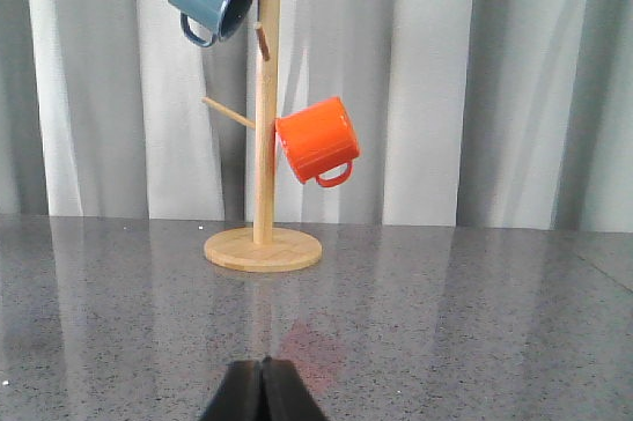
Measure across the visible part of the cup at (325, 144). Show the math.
Real size ~ 6.8 cm
Edge pixels: (288, 159), (354, 133)
Apparent size = sqrt((354 - 288)**2 + (159 - 133)**2) = 71 px
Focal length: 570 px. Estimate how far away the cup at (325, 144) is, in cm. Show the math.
Distance = focal length * real size / apparent size = 570 * 6.8 / 71 = 54.6 cm
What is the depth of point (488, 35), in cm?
68.1
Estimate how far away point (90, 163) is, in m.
0.766
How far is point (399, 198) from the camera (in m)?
0.743
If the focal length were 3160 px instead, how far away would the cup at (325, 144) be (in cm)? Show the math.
Distance = focal length * real size / apparent size = 3160 * 6.8 / 71 = 302.6 cm
